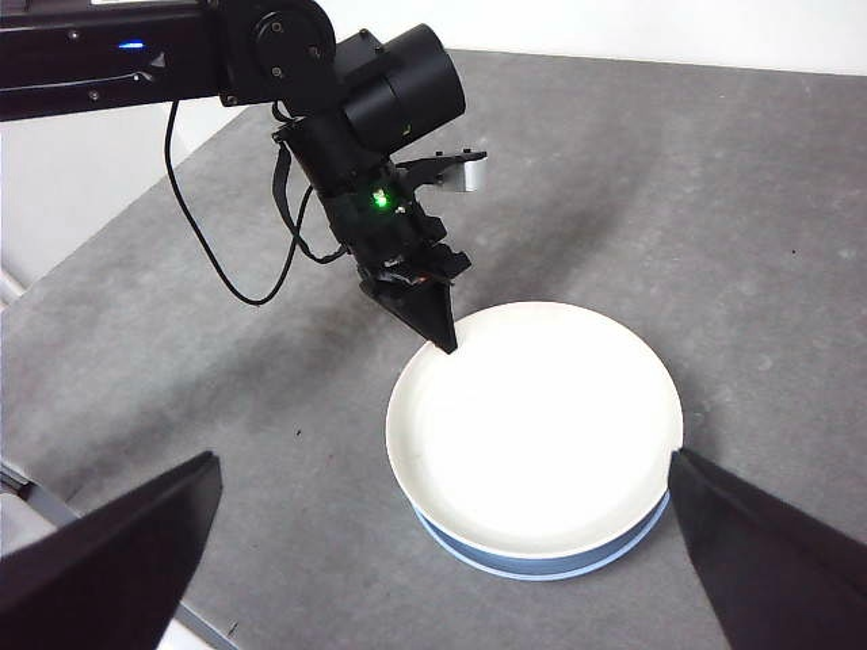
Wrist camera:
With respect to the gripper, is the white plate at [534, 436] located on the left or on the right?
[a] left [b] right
[b] right
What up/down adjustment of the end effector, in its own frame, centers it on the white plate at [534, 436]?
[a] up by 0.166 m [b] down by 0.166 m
[b] down by 0.166 m
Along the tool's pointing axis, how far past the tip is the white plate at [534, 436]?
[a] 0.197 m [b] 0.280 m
[b] 0.280 m
